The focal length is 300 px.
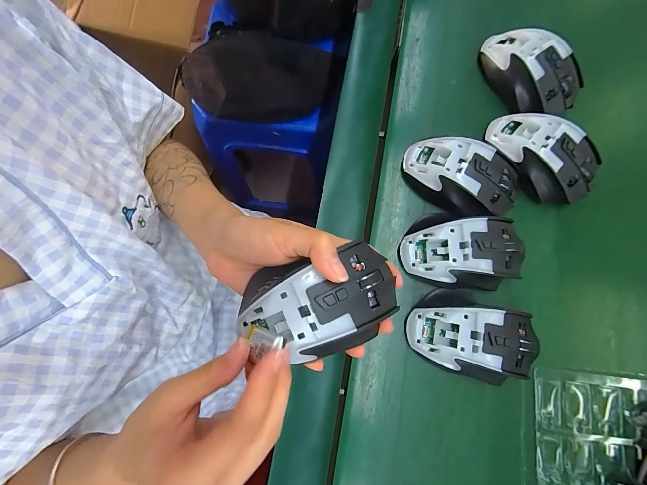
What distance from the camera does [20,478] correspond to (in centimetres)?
25.1

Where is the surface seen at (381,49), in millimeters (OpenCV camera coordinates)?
(64, -213, 330)

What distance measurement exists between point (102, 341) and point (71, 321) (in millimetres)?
29

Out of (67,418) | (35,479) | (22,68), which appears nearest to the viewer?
(22,68)

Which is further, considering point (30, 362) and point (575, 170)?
point (575, 170)

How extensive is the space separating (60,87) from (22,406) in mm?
210

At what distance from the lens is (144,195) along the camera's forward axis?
0.29 metres

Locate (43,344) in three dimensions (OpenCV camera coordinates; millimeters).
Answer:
(-197, 72, 210)

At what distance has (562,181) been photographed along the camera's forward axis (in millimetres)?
301

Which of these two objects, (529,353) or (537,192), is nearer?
(529,353)

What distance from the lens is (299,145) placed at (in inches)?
23.95

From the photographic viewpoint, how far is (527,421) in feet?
0.91

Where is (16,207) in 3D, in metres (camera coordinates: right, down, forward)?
(-0.189, -0.022, 0.184)

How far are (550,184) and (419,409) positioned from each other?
0.857ft

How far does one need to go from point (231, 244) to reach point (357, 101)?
225 millimetres

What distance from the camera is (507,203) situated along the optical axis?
0.30m

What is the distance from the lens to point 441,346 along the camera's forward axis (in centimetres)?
26.7

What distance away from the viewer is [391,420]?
280 mm

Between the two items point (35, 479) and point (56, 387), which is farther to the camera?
point (35, 479)

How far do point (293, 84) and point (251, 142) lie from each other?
0.15 metres

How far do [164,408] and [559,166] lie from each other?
0.39 metres

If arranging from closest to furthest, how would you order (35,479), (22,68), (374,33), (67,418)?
1. (22,68)
2. (67,418)
3. (35,479)
4. (374,33)

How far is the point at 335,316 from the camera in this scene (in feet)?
0.62
